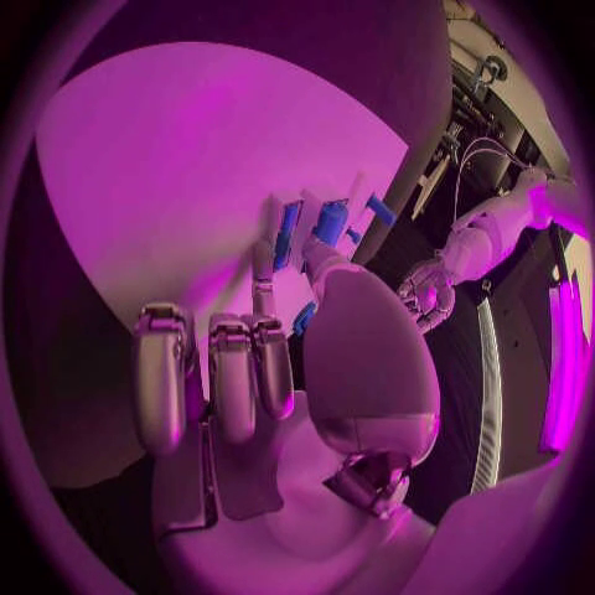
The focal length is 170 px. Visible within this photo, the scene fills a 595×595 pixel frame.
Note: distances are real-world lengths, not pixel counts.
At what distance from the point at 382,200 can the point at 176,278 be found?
34.0 cm

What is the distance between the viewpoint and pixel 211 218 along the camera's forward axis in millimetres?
82

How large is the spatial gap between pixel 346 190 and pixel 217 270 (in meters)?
0.146

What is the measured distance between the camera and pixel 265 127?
6.9 cm

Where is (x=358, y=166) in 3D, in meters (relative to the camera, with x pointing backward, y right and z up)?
(-0.150, 0.069, 0.110)

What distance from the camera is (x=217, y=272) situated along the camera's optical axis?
11.0cm

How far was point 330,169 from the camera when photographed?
0.410 ft

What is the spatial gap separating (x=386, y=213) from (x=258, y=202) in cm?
17.9

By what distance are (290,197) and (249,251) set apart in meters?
0.044

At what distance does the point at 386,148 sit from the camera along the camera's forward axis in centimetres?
16.2

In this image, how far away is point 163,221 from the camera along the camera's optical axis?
0.062 meters

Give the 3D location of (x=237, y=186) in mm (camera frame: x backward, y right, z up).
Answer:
(-82, -31, 48)

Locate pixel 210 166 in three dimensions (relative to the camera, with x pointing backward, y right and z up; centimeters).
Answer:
(-6.4, -4.0, 4.9)

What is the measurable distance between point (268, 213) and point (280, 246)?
2.3 cm

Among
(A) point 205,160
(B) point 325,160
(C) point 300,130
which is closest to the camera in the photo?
(A) point 205,160

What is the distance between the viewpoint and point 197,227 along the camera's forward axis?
0.079 metres

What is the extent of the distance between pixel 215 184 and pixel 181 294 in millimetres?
61

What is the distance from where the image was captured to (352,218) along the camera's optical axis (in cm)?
21.2

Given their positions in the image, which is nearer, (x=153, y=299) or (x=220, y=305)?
(x=153, y=299)

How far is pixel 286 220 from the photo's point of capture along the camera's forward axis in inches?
4.36

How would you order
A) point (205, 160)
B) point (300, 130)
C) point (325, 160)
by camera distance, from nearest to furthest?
point (205, 160) < point (300, 130) < point (325, 160)

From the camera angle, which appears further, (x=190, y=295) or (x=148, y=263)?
(x=190, y=295)
